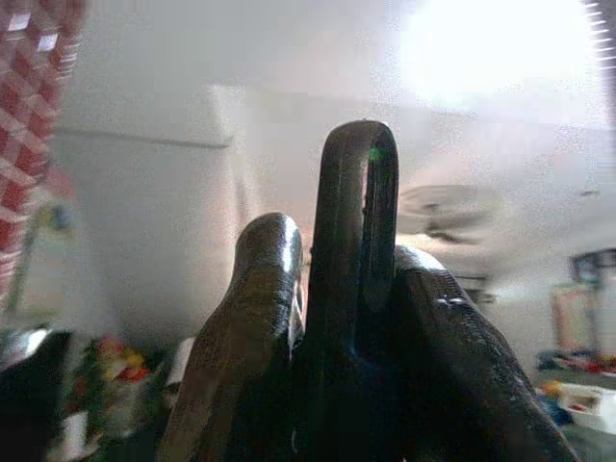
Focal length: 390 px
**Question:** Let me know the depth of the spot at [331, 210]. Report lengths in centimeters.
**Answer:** 7.7

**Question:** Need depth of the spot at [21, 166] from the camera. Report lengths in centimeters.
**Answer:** 43.8

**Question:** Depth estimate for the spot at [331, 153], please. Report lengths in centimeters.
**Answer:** 8.2

